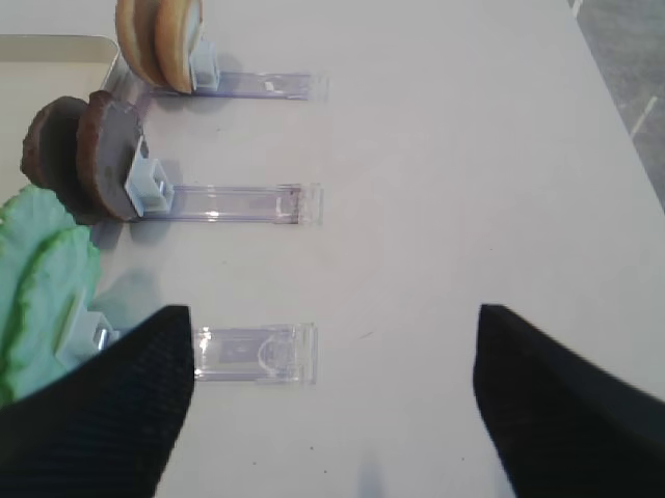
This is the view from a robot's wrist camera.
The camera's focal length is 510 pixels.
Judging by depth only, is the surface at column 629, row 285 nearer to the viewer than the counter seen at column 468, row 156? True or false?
true
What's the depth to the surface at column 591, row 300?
343mm
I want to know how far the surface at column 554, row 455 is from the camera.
86mm
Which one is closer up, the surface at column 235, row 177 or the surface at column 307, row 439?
the surface at column 307, row 439
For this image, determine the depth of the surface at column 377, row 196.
386mm
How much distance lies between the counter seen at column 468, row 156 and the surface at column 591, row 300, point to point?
147mm
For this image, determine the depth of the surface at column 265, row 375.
301mm
